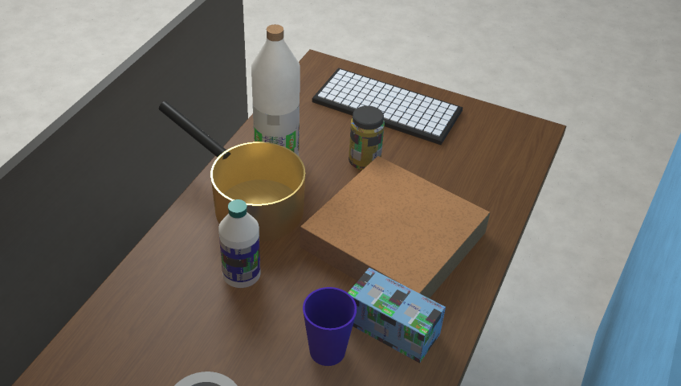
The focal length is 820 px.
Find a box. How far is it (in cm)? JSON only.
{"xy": [396, 314], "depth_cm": 129.3}
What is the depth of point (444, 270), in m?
1.414
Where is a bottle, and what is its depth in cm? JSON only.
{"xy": [276, 92], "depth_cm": 147.6}
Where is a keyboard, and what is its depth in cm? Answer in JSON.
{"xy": [393, 104], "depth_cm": 177.7}
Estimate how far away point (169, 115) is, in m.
1.564
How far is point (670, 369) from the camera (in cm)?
82.4
